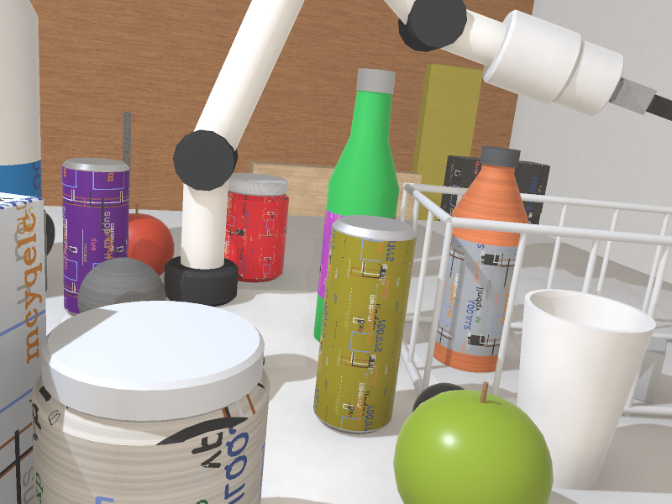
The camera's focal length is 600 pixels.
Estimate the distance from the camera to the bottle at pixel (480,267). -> 47.0 cm
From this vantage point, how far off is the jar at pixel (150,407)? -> 19.6 cm
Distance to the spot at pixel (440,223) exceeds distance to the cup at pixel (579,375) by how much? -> 79.6 cm
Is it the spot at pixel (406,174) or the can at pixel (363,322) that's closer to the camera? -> the can at pixel (363,322)
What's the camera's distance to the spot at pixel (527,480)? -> 26.4 cm
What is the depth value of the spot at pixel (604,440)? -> 34.0 cm
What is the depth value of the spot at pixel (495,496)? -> 26.0 cm
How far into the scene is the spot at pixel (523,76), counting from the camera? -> 57.1 cm
